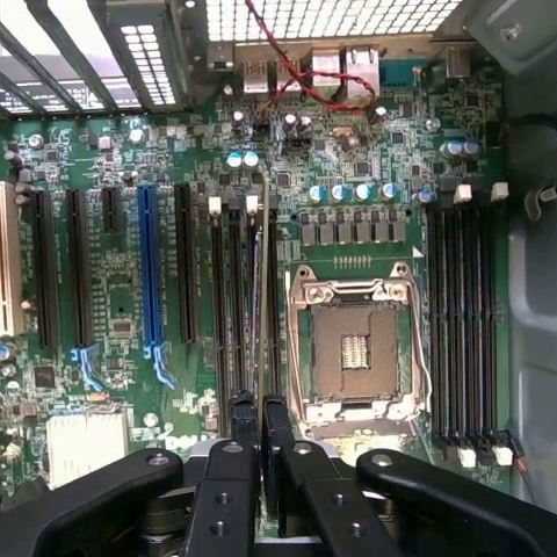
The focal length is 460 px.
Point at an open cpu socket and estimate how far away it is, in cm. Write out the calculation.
Location: (355, 349)
Opposite edges: (355, 280), (361, 421)
Apparent size = √((361 - 355)² + (421 - 280)²) = 141 px
Real size ≈ 8.2 cm
Depth = focal length × real size / apparent size = 460 × 8.2 / 141 = 26.8 cm
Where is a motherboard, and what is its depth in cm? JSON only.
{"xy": [117, 313], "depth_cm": 26.7}
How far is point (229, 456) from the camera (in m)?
0.108
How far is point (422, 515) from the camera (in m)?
0.093
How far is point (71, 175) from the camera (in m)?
0.264
